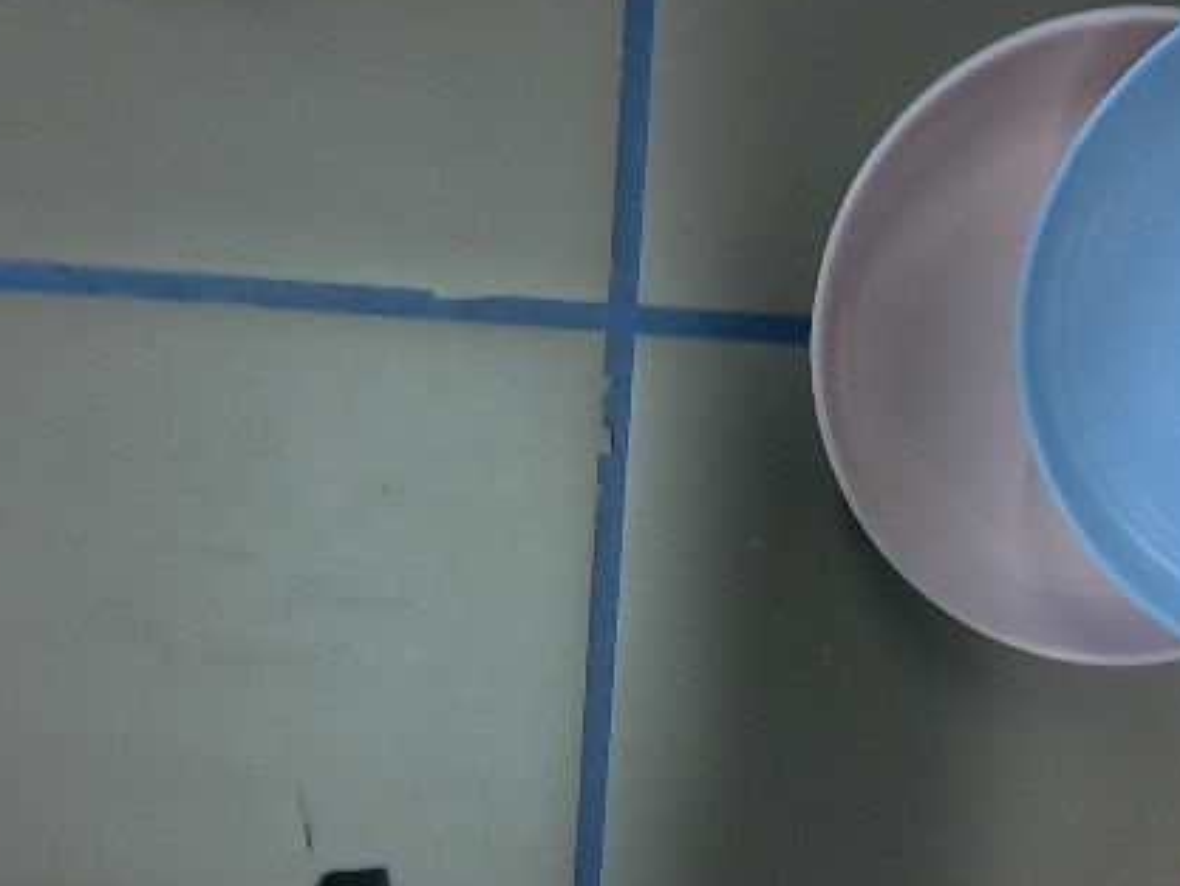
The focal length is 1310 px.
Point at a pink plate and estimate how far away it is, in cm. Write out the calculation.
Location: (912, 352)
Edges: (998, 42), (1006, 639)
Size in the image = √((1006 - 998)² + (639 - 42)²) = 597 px
True size ≈ 19.0 cm
Distance = focal length · true size / size in the image = 1310 · 19.0 / 597 = 41.7 cm
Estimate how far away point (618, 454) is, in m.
0.46
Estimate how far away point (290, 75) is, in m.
0.44
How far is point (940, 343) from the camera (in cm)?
44.1
